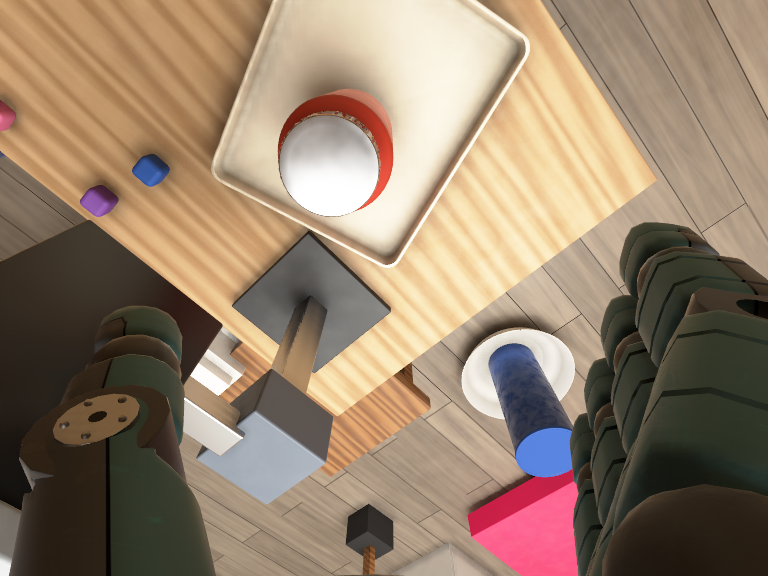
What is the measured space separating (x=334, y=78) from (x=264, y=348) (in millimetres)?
340

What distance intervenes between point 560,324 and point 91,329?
1.48 metres

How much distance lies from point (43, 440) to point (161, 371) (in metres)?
0.04

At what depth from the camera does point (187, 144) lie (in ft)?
1.50

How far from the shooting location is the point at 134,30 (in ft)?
1.35

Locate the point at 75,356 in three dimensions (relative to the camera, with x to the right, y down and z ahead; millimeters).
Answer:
(-139, 31, 194)

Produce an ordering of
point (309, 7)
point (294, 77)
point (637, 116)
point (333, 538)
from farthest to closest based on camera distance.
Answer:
point (333, 538) → point (637, 116) → point (294, 77) → point (309, 7)

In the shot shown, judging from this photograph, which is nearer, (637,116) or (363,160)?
(363,160)

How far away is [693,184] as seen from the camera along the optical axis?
1.26 m

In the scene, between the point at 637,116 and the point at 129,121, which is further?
the point at 637,116

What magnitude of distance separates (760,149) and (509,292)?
2.597ft

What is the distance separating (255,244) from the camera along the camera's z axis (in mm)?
507

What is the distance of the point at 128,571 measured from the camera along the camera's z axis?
0.241 ft

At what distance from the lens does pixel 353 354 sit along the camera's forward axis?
57.4 cm

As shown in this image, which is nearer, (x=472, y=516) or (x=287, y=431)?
(x=287, y=431)

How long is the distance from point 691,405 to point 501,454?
1.87 metres

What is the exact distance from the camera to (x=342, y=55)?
41.6 centimetres

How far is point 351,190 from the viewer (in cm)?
29.1

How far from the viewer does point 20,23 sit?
410mm

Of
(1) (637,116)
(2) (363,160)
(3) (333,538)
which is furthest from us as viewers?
(3) (333,538)

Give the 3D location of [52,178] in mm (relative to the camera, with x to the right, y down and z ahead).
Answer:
(-365, -120, 475)

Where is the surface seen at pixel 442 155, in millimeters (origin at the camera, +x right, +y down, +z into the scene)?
(62, -140, 457)

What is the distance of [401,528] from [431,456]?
46.8cm
